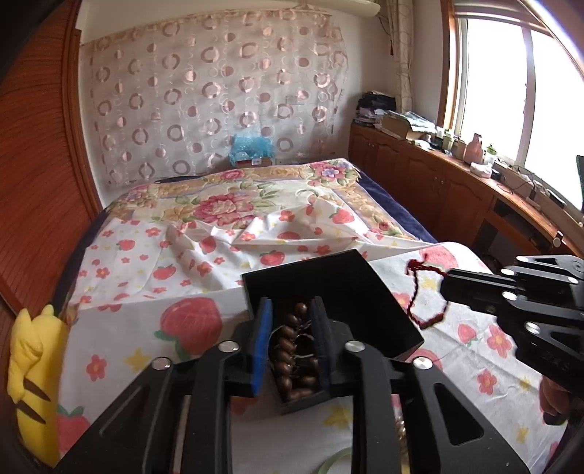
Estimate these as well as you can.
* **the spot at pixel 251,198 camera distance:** 102.2 cm
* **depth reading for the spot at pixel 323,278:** 23.8 cm
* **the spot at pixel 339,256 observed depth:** 23.4 cm
